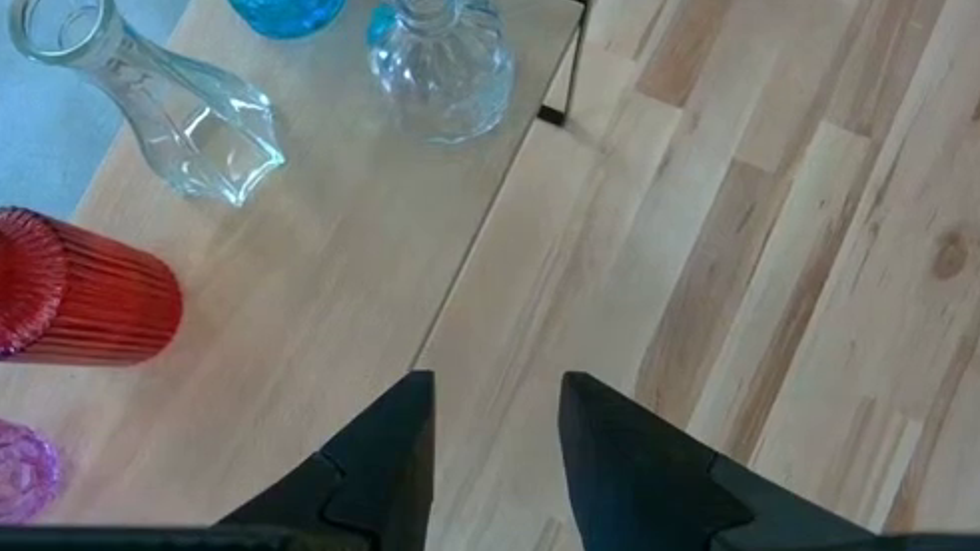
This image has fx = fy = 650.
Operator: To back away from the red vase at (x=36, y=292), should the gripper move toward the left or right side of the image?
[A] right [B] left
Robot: [A] right
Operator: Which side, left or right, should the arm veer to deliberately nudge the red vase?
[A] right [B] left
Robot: [B] left
